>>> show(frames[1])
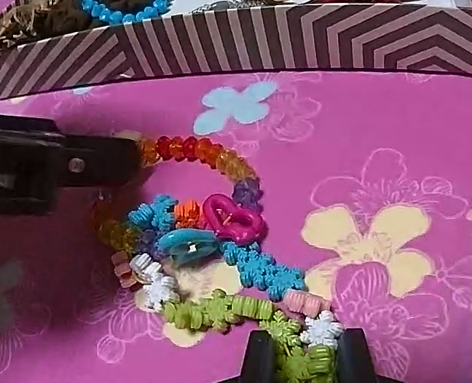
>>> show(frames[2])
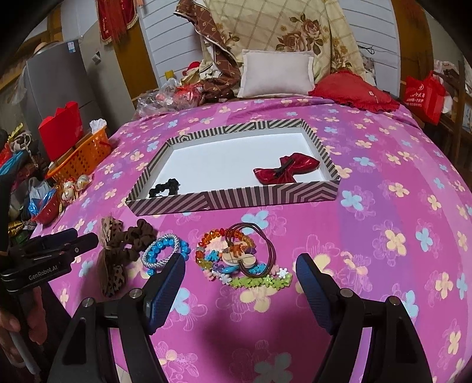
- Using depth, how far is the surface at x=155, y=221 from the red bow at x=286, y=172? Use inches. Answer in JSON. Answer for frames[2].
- {"result_in": 8.6}
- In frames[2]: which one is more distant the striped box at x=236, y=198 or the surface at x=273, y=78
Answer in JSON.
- {"result": "surface at x=273, y=78"}
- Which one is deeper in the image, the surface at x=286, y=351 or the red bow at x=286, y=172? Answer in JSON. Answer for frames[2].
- {"result": "red bow at x=286, y=172"}
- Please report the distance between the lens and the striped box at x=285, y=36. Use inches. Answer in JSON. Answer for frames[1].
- {"result_in": 7.9}
